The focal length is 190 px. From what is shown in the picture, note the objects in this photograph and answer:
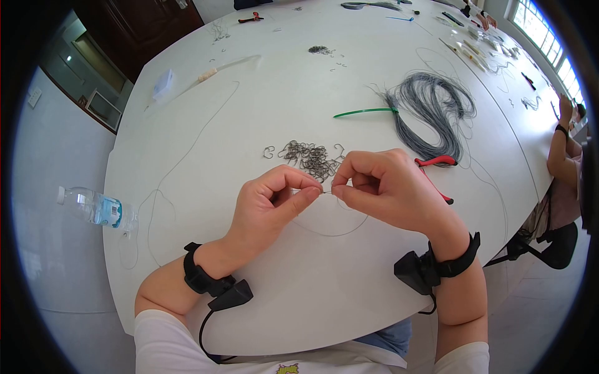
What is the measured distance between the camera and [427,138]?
0.35 meters

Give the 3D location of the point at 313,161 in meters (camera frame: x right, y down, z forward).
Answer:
(0.014, -0.038, 0.285)

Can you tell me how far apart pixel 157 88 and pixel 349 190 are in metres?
0.63

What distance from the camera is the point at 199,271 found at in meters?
0.19

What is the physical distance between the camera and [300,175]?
0.676ft

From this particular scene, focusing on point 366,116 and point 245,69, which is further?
point 245,69

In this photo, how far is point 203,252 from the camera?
19.8cm

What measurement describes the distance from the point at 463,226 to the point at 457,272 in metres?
0.06

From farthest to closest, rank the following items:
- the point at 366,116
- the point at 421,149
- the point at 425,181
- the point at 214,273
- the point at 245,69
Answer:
the point at 245,69 → the point at 366,116 → the point at 421,149 → the point at 214,273 → the point at 425,181

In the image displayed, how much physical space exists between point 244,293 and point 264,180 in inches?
6.08

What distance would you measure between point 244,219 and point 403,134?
0.27 m

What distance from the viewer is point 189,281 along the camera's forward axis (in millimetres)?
186

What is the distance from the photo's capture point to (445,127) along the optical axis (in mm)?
271

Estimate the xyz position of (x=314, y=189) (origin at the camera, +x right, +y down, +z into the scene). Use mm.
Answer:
(11, 3, 200)

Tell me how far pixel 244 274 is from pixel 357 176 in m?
0.20

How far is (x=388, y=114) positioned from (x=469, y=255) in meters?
0.25

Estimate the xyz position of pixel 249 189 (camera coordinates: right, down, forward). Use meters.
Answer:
(-0.056, 0.003, 0.192)

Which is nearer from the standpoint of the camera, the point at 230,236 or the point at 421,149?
the point at 230,236

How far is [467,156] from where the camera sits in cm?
25.2

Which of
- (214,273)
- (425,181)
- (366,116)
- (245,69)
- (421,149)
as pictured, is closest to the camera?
(425,181)

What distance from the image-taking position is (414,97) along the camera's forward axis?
0.969ft

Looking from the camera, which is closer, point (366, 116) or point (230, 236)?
point (230, 236)

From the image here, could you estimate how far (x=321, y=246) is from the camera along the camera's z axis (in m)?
0.25
